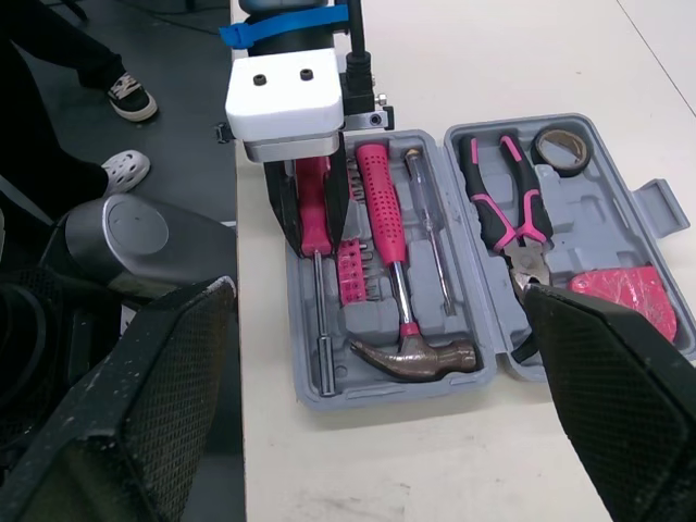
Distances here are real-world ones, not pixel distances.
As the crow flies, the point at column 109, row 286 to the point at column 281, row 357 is two hundred two millimetres.
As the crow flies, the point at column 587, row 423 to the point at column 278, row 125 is one hundred fifty-three millimetres.
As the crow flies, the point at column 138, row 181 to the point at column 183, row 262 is nine hundred nineteen millimetres.
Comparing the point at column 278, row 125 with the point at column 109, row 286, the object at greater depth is the point at column 109, row 286.
